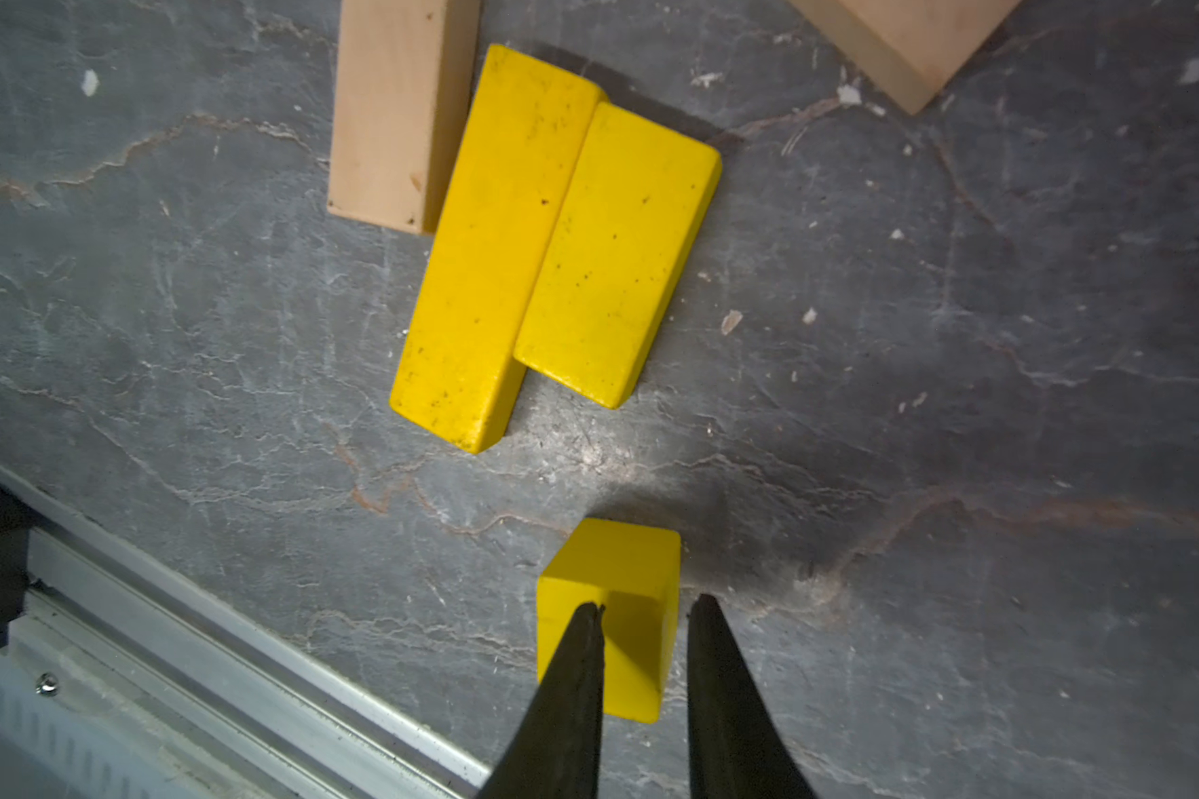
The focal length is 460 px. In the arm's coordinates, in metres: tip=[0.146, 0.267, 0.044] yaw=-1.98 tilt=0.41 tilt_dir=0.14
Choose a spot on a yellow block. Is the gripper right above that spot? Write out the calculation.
Yellow block: at (644, 181)
Going straight down, the gripper lands at: (647, 625)
Error right in the picture ~ -0.004 m
Error up in the picture ~ 0.091 m
Picture right, in the arm's axes = (cos(yaw), sin(yaw)) = (cos(-1.98), sin(-1.98)) = (-0.398, -0.917)
Picture up, in the arm's axes = (-sin(yaw), cos(yaw)) = (0.917, -0.398)
Move = error right * picture right + error up * picture up = -0.004 * (-0.398, -0.917) + 0.091 * (0.917, -0.398) = (0.085, -0.033) m
Target = tip + move = (0.146, 0.267) + (0.085, -0.033) = (0.231, 0.234) m
Length of the move = sqrt(0.085**2 + (-0.033)**2) = 0.091 m
Lined up (within 0.02 m)? 0.091 >= 0.02, so no
